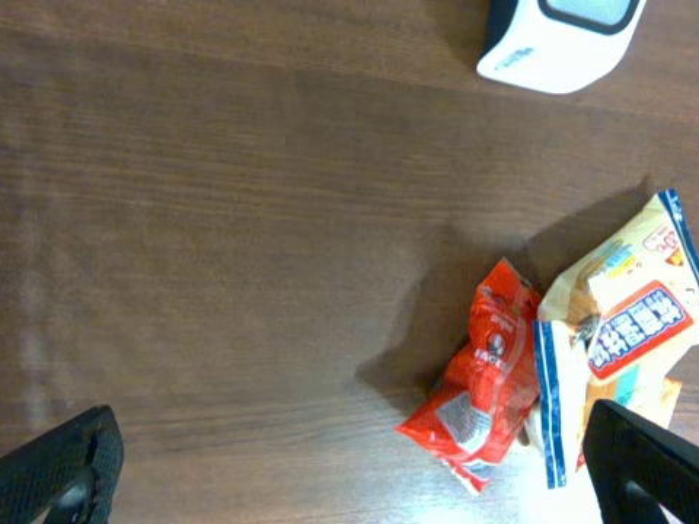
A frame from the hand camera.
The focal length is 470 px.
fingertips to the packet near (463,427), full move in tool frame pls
Right by 2.9 in, down by 6.9 in, forward by 6.8 in
